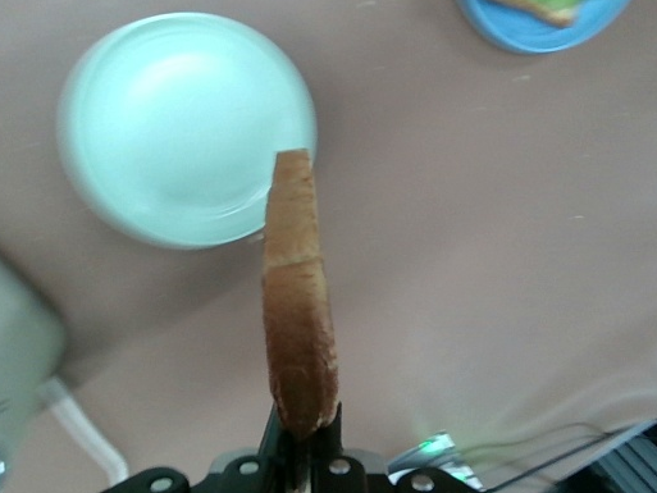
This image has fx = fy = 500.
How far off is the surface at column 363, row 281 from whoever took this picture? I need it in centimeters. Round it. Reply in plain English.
Approximately 55 centimeters.

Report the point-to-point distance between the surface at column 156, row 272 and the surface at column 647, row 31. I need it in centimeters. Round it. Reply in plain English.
Somewhere around 56 centimeters.

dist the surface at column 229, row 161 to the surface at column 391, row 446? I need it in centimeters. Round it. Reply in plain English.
That's roughly 46 centimeters.

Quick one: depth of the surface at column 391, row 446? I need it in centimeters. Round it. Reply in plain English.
About 67 centimeters.

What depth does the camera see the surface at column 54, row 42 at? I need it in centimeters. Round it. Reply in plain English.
Around 40 centimeters.

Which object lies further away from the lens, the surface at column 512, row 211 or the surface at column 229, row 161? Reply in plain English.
It's the surface at column 512, row 211.

